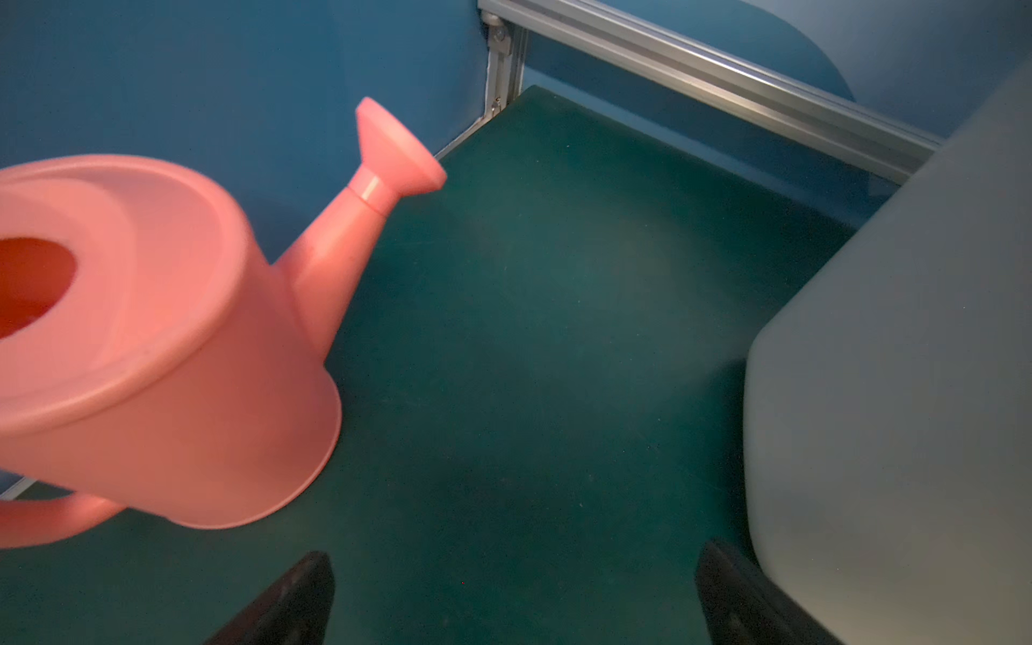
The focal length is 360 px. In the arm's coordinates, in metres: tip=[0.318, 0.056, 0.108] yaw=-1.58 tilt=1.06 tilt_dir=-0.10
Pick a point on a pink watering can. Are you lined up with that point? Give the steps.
Pink watering can: at (170, 401)
Going straight down, the gripper lands at: (473, 586)
Offset right in the image ≈ -0.092 m
Offset up in the image ≈ 0.036 m
Image right, in the arm's axes = (cos(yaw), sin(yaw)) = (cos(-1.58), sin(-1.58)) = (-0.009, -1.000)
Image up, in the arm's axes = (-sin(yaw), cos(yaw)) = (1.000, -0.009)
Move = offset right * image right + offset up * image up = -0.092 * (-0.009, -1.000) + 0.036 * (1.000, -0.009) = (0.037, 0.092) m
Goal = tip + move = (0.318, 0.056) + (0.037, 0.092) = (0.355, 0.148) m
Length of the move = sqrt(0.037^2 + 0.092^2) = 0.099 m
Lined up (within 0.02 m)? 0.099 >= 0.02, so no
